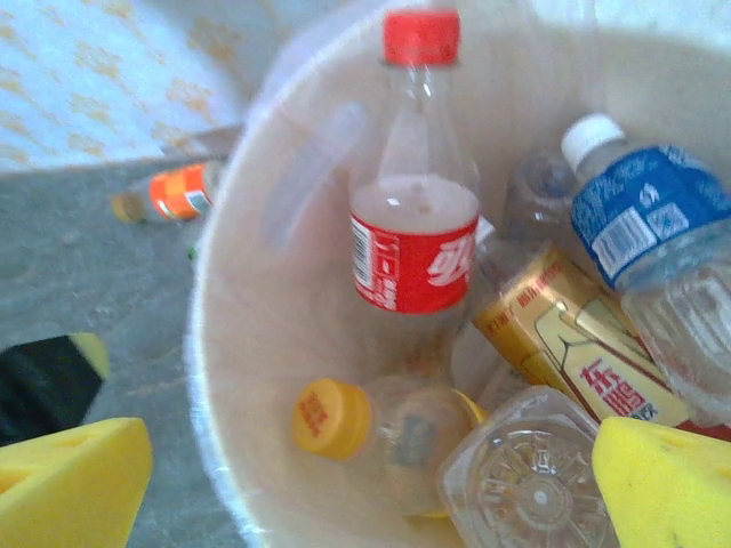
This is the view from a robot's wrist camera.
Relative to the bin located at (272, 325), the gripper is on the right.
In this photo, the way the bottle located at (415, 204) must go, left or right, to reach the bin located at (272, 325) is left.
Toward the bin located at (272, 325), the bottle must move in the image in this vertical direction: down.
